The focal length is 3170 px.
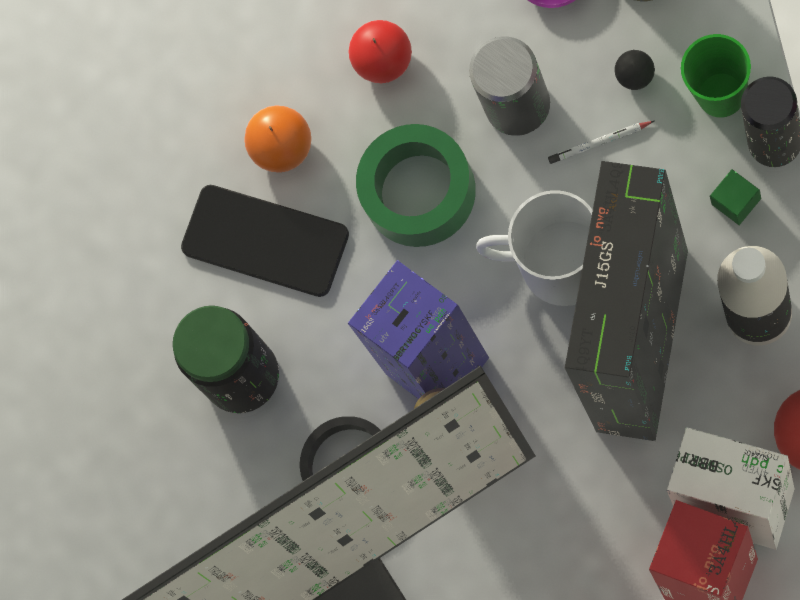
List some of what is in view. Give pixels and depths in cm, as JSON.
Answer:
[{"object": "block", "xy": [735, 197], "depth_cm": 307.1}]

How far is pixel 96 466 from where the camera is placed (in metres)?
3.144

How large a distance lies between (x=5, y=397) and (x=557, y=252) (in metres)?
0.572

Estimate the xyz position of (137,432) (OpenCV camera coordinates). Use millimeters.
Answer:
(-261, 132, 3146)

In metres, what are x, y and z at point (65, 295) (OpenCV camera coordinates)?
(-0.337, -0.005, 3.192)

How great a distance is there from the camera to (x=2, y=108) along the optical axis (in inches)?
128.00

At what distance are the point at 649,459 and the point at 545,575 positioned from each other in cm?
15.1

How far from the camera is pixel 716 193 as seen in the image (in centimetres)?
307.5

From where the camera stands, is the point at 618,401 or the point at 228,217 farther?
the point at 228,217

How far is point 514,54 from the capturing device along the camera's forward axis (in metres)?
3.049

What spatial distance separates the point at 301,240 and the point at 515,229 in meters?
0.239

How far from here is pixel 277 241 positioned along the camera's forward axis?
3161 mm

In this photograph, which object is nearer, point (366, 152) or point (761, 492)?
point (761, 492)

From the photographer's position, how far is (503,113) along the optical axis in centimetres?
308.1

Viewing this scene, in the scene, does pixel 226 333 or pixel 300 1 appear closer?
pixel 226 333

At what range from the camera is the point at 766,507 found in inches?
112.56

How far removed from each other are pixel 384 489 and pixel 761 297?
0.428 m

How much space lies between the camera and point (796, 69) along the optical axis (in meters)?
4.049
